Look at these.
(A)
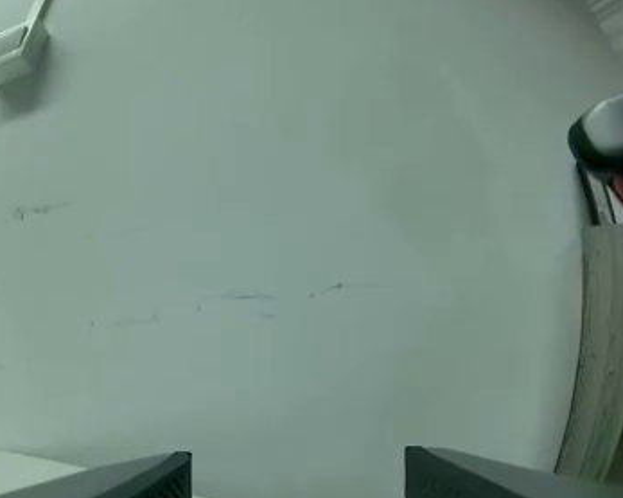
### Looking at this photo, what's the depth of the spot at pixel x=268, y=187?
311 mm.

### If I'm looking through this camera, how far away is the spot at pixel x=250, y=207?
303 mm.

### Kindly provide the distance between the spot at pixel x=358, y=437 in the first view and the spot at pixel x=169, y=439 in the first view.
239 mm.

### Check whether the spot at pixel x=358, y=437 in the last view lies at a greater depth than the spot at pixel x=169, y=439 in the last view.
Yep.

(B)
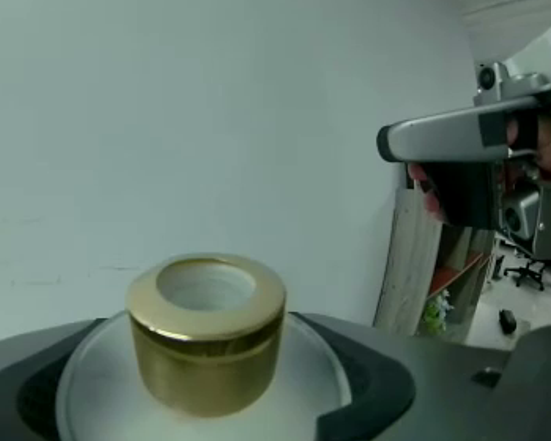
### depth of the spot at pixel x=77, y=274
269 mm.

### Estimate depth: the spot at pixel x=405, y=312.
648 mm.

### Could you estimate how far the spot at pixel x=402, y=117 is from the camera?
625 mm.

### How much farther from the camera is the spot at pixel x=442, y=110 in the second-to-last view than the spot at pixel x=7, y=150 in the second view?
209 mm.

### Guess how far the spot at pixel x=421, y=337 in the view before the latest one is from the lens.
331 mm.

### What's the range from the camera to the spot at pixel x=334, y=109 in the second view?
477 mm.

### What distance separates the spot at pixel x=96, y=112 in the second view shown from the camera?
244 mm.

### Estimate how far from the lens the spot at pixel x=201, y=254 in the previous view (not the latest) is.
283 mm.

